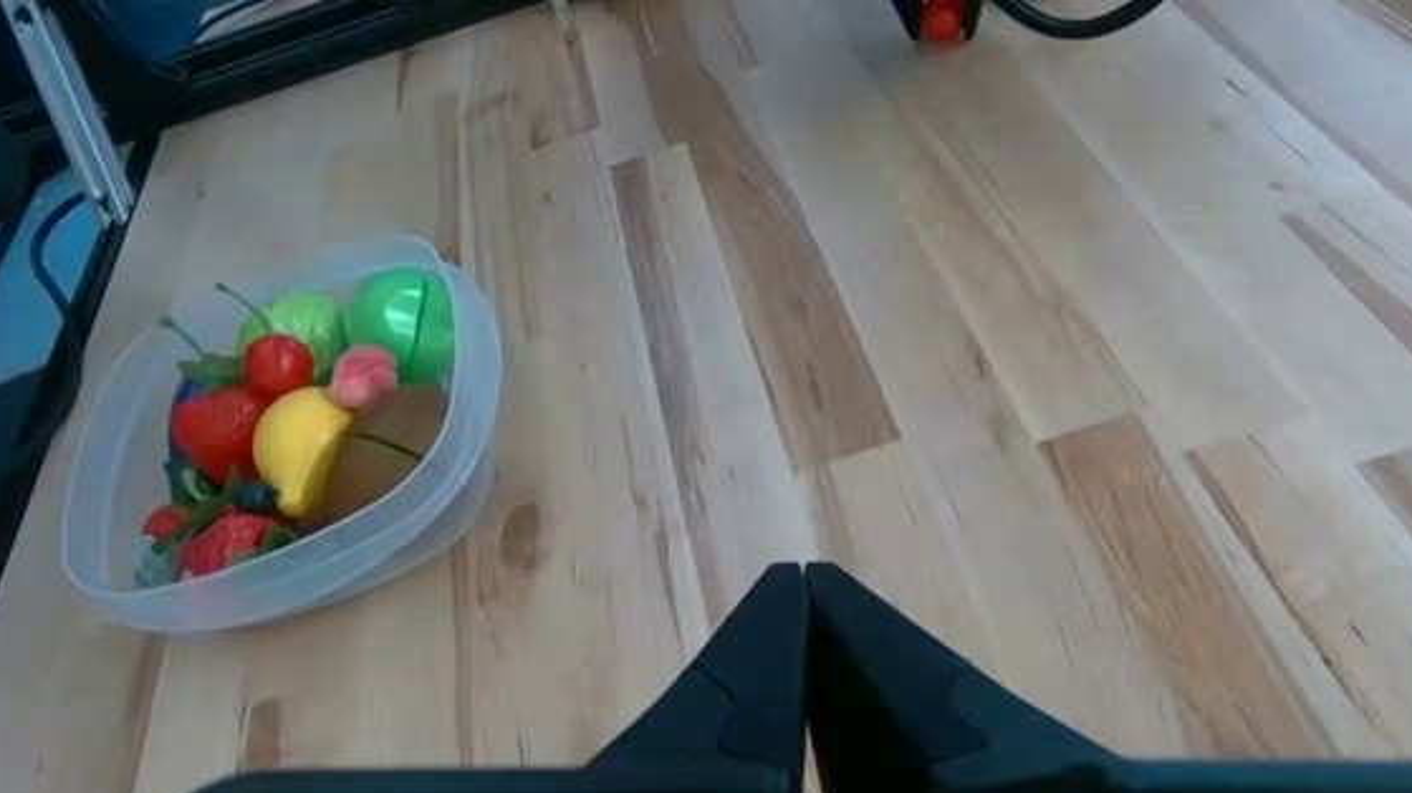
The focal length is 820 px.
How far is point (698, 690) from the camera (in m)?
0.070
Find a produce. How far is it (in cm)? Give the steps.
Location: (304, 420)
Edges: (277, 489), (317, 388)
Apparent size = √((317 − 277)² + (489 − 388)²) = 109 px
True size ≈ 4.2 cm
Depth = focal length × true size ÷ apparent size = 820 × 4.2 ÷ 109 = 31.6 cm
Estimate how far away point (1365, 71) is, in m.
0.381
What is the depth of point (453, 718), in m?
0.287
